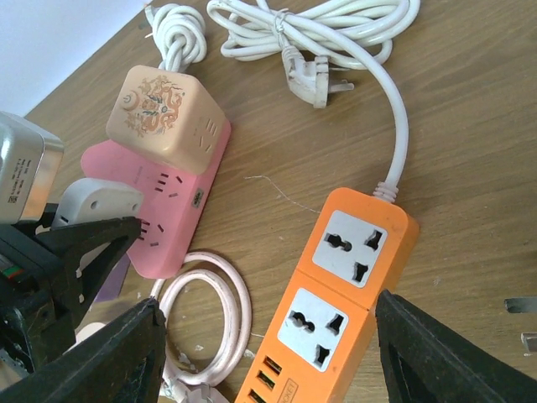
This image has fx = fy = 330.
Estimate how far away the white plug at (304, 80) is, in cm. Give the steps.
Actual span ~ 3.2 cm
Edges: (293, 92), (327, 59)
Apparent span = sqrt((327 - 293)**2 + (92 - 59)**2) = 47 px
Depth = focal length * actual span / apparent span = 330 * 3.2 / 47 = 22.5 cm
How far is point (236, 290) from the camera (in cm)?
25.1
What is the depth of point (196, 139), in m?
0.227
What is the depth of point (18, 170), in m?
0.128
